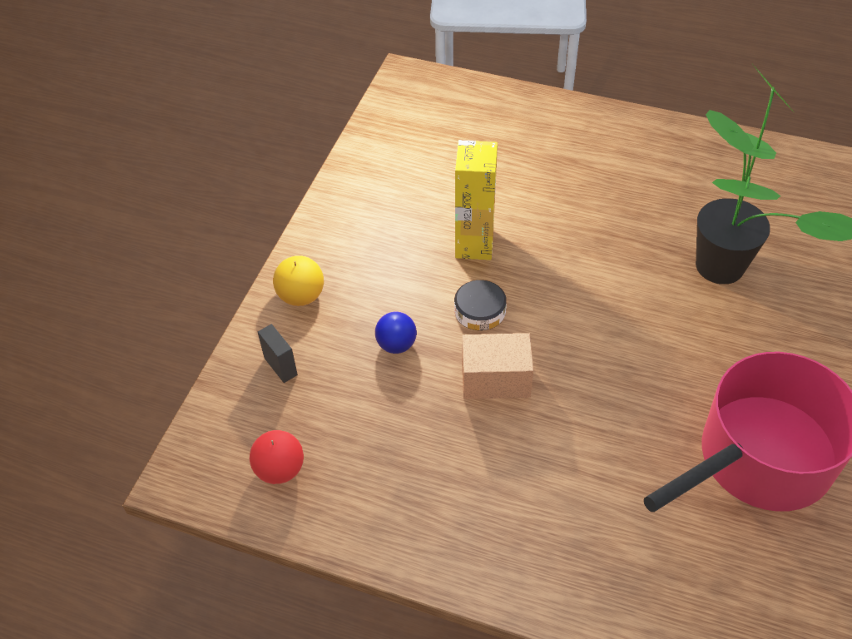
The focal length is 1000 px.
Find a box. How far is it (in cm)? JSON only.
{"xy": [277, 353], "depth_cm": 151.3}
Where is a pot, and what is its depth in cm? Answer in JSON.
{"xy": [775, 429], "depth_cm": 149.0}
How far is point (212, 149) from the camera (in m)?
3.17
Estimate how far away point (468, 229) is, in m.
1.66
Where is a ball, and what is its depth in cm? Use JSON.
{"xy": [395, 332], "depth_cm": 154.7}
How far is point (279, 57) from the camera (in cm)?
344.5
